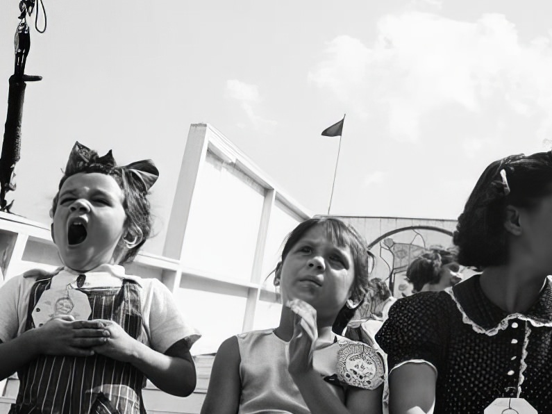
<question>Given the hair bow seen at (109, 162) and the dark knit blouse seen at (513, 362), return the one farther from the camera. Format: JSON</question>
<answer>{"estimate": "hair bow"}</answer>
<question>In this picture, how far from the camera is the white shirt seen at (104, 275) in metres? A rough figure will do. Format: JSON</question>
<answer>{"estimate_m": 1.8}</answer>
<question>Depth of pixel (532, 395) from the viewer in metres? A rough figure will do. Format: JSON</question>
<answer>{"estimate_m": 1.6}</answer>
